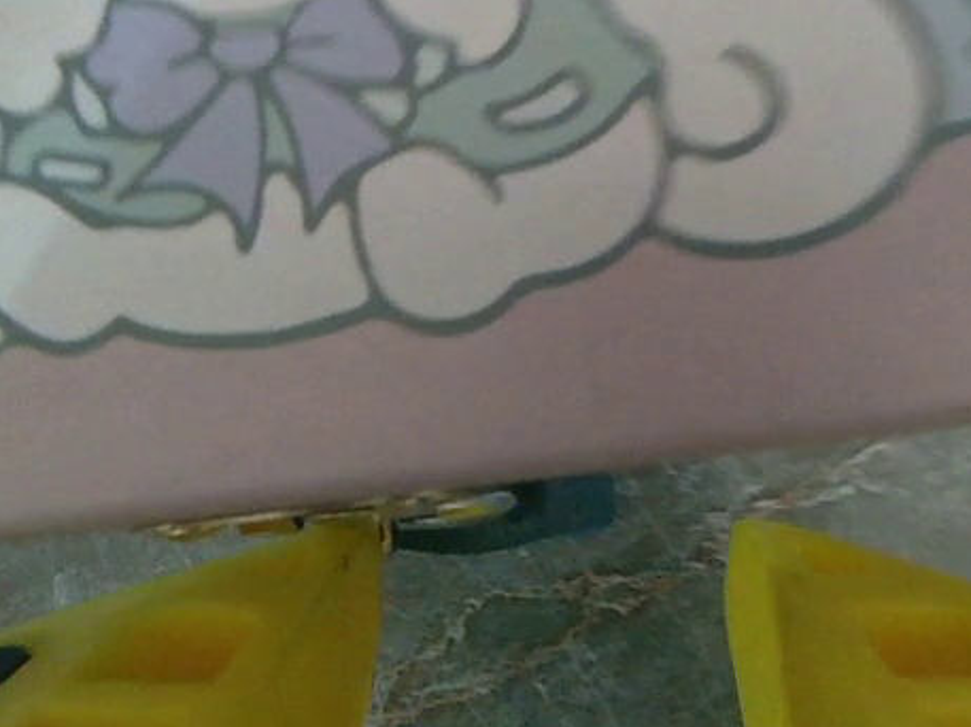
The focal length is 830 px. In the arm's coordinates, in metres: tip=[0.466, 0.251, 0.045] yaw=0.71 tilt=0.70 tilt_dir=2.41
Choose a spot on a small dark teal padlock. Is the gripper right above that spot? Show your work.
Small dark teal padlock: pixel (540, 511)
Spot straight below the gripper: (568, 541)
Error right in the picture ≈ -0.003 m
Error up in the picture ≈ 0.004 m
Picture right, in the arm's axes = (cos(yaw), sin(yaw)) = (cos(0.71), sin(0.71)) = (0.758, 0.652)
Picture up, in the arm's axes = (-sin(yaw), cos(yaw)) = (-0.652, 0.758)
Move = error right · picture right + error up · picture up = -0.003 · (0.758, 0.652) + 0.004 · (-0.652, 0.758) = (-0.005, 0.001) m
Target = tip + move = (0.466, 0.251) + (-0.005, 0.001) = (0.461, 0.252) m
Length of the move = √((-0.005)² + 0.001²) = 0.005 m
Lined up (within 0.02 m)? 0.005 < 0.02, so yes
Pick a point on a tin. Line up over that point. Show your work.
Tin: pixel (542, 62)
Spot straight below the gripper: (568, 541)
Error right in the picture ≈ 0.005 m (measured in the arm's xy plane; from this camera angle, the point appears left of the landing spot)
Error up in the picture ≈ 0.035 m
Picture right, in the arm's axes = (cos(yaw), sin(yaw)) = (cos(0.71), sin(0.71)) = (0.758, 0.652)
Picture up, in the arm's axes = (-sin(yaw), cos(yaw)) = (-0.652, 0.758)
Move = error right · picture right + error up · picture up = 0.005 · (0.758, 0.652) + 0.035 · (-0.652, 0.758) = (-0.019, 0.030) m
Target = tip + move = (0.466, 0.251) + (-0.019, 0.030) = (0.447, 0.281) m
Length of the move = √((-0.019)² + 0.030²) = 0.036 m
Lined up before moving (within 0.02 m)? 0.036 ≥ 0.02, so no
